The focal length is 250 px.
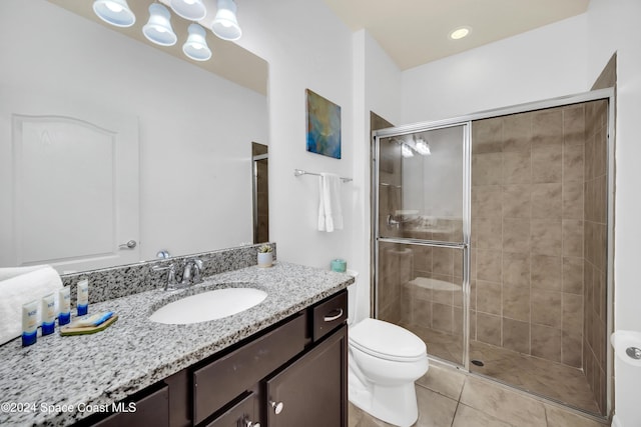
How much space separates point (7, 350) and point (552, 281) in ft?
9.86

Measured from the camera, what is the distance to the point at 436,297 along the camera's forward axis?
232 centimetres

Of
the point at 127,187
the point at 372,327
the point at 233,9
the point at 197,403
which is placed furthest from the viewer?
the point at 372,327

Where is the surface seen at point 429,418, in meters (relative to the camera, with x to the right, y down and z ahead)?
(0.63, 1.20, 1.48)

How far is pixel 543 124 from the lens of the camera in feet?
6.79

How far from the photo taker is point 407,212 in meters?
2.26

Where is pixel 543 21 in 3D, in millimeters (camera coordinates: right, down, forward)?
(1711, -1476, 1950)

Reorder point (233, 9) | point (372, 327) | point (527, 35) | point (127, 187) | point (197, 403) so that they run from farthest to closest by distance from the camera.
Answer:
point (527, 35), point (372, 327), point (233, 9), point (127, 187), point (197, 403)

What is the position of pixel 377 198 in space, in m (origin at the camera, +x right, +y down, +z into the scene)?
(0.49, -0.13, 2.20)

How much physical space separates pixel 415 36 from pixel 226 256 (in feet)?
7.45

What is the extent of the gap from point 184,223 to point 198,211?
0.08m

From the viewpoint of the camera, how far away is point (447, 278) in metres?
2.21

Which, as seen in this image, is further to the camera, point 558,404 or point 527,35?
point 527,35

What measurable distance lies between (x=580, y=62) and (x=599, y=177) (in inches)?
39.0

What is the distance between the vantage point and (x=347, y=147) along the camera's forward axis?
204 centimetres

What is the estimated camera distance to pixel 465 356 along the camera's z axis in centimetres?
192

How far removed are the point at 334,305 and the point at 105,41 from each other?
124 cm

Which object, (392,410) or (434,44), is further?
(434,44)

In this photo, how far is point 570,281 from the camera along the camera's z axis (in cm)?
201

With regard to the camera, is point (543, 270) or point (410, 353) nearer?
point (410, 353)

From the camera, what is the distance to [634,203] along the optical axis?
118cm

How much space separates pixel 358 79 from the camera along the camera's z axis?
208 centimetres

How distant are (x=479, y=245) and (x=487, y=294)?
45cm
